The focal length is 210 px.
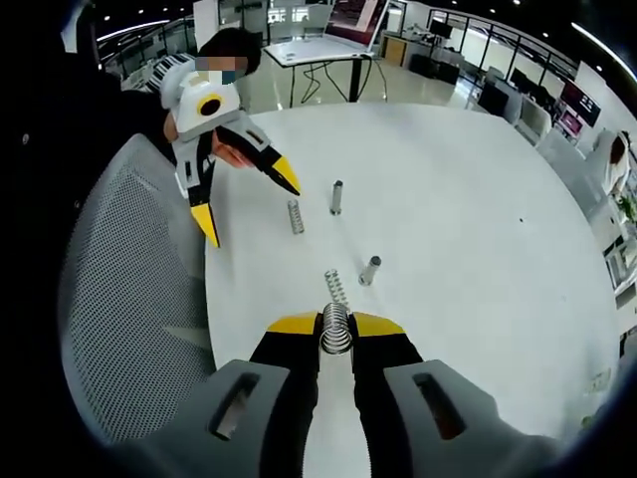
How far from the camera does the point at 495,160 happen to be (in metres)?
0.49

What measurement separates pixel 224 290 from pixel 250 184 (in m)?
0.20

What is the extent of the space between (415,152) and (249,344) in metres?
0.50

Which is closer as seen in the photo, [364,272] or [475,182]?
[364,272]

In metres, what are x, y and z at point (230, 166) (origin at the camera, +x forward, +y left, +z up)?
(0.387, 0.195, 0.130)

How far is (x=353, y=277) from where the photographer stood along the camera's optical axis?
0.26 m

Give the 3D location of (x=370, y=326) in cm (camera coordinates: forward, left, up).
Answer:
(9.0, -2.1, -4.5)

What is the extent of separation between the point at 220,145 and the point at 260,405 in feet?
0.92

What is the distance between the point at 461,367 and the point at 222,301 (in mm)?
320

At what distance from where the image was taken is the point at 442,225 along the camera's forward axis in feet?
1.07

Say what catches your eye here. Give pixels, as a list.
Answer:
- spring (335, 332)

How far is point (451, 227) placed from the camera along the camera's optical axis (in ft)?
1.06

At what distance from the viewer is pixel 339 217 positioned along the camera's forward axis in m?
0.32

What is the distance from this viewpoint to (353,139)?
458 mm

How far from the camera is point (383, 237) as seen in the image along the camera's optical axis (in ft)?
1.00

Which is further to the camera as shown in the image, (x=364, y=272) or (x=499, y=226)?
(x=499, y=226)

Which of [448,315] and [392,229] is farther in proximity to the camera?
[392,229]

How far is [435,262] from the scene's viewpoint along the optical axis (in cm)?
28.1
